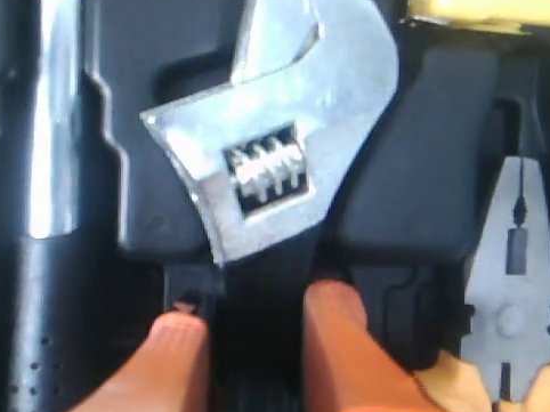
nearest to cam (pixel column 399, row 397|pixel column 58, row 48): Pixel column 399, row 397
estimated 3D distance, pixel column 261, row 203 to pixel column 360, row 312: 28 mm
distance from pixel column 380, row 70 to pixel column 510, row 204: 45 mm
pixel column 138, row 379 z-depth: 81 mm
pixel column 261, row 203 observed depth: 109 mm
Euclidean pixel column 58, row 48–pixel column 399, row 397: 86 mm
